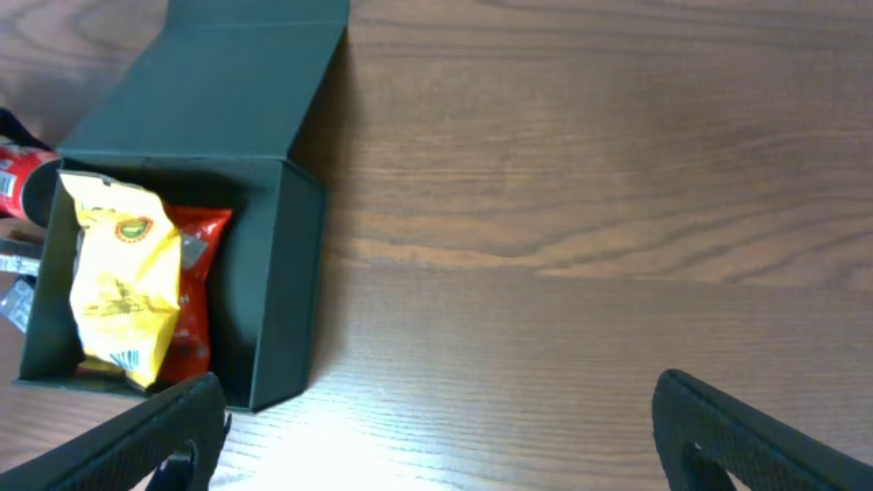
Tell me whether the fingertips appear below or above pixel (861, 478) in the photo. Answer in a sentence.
In the photo, the fingertips are above pixel (861, 478).
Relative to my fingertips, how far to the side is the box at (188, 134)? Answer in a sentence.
In the left-right direction, the box at (188, 134) is displaced from the claw by 19.3 cm left.
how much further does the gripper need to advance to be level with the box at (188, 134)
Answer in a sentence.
The remaining forward travel before the fingers are even with the box at (188, 134) is 27.7 cm.
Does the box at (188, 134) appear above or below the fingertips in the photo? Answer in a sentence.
The box at (188, 134) appears above the fingertips in the photo.
